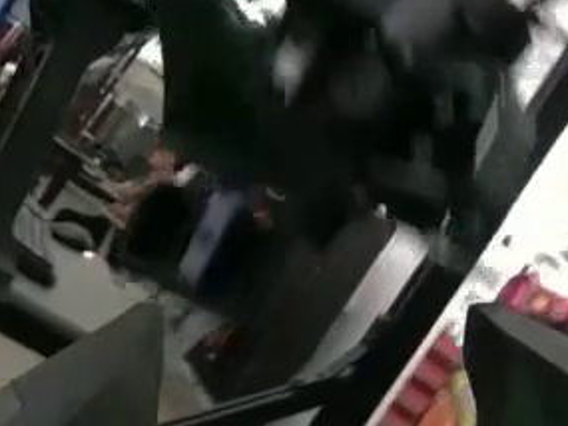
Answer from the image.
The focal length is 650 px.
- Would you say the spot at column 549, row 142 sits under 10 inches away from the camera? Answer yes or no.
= no
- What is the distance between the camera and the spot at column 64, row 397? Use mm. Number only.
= 70
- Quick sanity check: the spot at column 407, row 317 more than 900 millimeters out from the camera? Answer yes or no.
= no
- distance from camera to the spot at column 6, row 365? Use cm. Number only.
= 74.0
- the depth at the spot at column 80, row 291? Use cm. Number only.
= 96.1
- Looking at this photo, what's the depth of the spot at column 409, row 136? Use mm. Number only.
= 232
